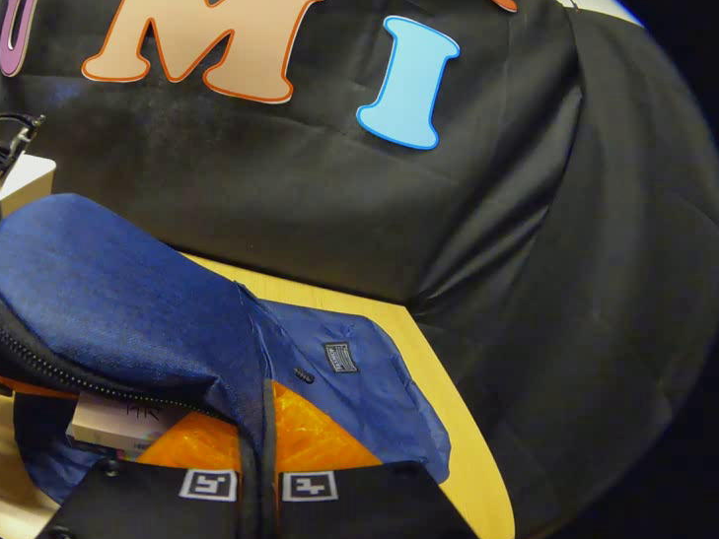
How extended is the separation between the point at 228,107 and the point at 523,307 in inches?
32.02

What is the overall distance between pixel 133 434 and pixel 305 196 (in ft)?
1.663

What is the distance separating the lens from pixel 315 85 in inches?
17.05

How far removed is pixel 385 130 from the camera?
1.676 feet

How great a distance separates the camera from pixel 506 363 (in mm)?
750

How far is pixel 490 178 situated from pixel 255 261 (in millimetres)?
529

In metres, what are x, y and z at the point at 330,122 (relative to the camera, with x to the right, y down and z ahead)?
(-0.033, -0.278, 0.477)

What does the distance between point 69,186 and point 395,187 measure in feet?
2.067

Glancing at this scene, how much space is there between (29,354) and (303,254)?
0.545 metres

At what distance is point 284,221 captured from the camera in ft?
1.790

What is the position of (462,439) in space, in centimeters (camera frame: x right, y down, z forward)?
(16.0, 25.6, 35.5)

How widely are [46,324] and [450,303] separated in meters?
0.756

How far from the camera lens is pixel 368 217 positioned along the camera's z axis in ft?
1.927

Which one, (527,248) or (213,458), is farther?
(527,248)

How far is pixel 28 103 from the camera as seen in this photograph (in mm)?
252

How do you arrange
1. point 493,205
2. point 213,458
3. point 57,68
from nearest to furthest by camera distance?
point 213,458 < point 57,68 < point 493,205

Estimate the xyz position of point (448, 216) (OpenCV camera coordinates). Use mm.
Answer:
(190, -119, 633)

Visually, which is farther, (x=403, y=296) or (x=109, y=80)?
(x=403, y=296)

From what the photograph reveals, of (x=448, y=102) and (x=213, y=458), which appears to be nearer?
(x=213, y=458)

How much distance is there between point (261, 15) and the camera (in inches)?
12.48

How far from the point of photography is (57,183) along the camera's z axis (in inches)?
14.45

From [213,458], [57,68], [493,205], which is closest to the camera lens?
[213,458]

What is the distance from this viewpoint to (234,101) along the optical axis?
0.404m
